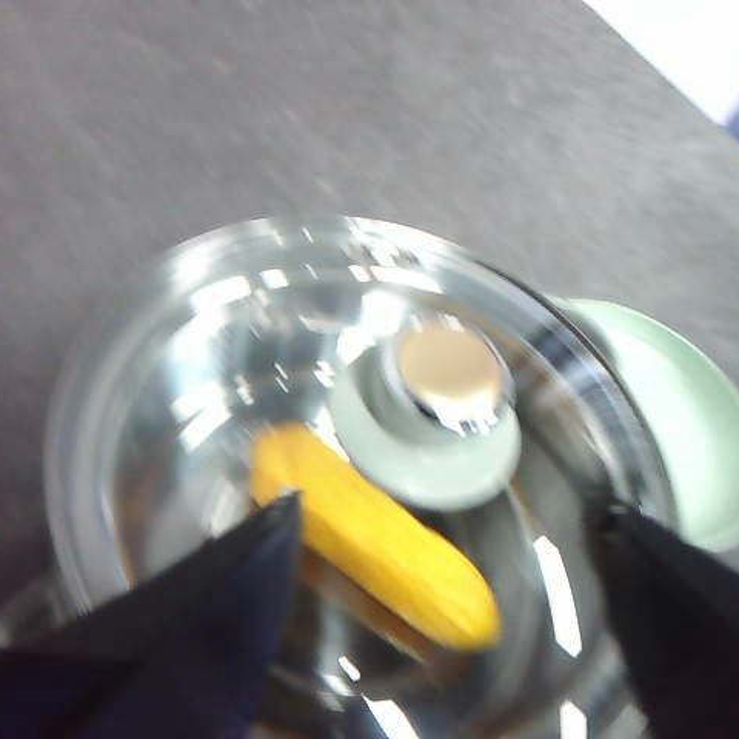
Project the fingertip-to-corn vector onto the approach axis: how long is it? (in m) Return JSON. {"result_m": 0.077}
Estimate the sideways and vertical offset of the corn from the gripper's line of sight. (in m) Return JSON. Count right and up as positive. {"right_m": -0.021, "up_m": -0.058}
